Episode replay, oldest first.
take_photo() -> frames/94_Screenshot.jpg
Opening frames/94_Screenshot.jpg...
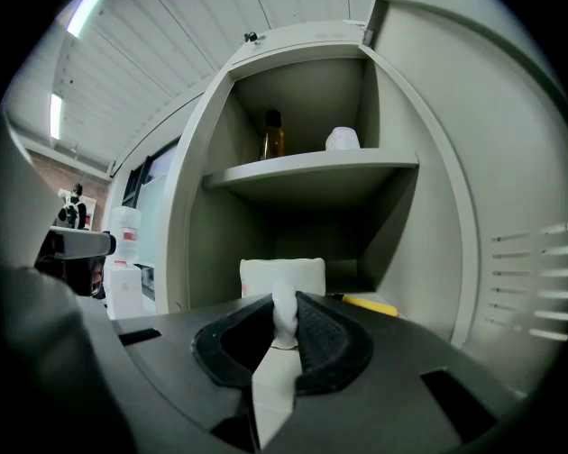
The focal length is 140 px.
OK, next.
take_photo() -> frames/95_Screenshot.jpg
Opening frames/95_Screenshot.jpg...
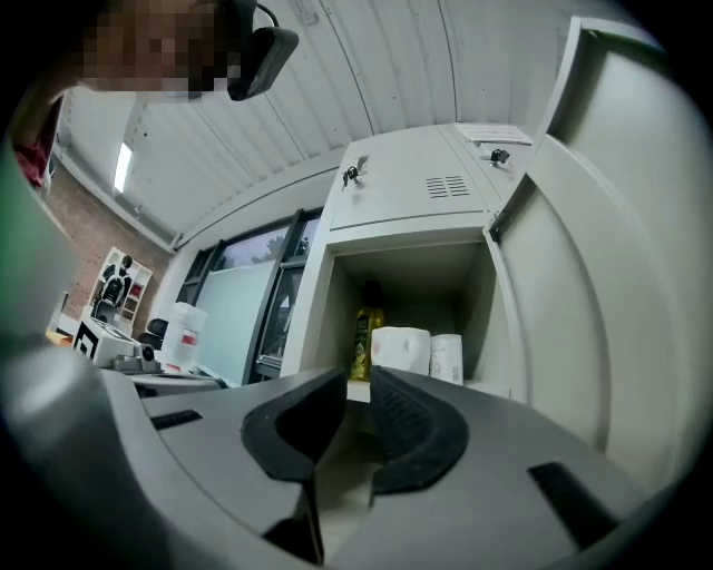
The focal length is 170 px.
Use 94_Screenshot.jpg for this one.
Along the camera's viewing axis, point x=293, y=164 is 15 cm out.
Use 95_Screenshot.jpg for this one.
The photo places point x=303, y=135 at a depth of 127 cm.
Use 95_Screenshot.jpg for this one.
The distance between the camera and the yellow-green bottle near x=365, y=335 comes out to 31 cm.
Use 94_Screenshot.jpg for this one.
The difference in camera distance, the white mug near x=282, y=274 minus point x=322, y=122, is -19 cm.
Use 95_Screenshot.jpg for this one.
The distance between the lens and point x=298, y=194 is 159 cm.
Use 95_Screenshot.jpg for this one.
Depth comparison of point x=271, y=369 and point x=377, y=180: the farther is point x=271, y=369.
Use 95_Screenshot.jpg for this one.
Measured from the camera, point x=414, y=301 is 53 cm away.
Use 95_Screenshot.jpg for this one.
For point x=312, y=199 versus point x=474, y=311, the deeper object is point x=312, y=199.
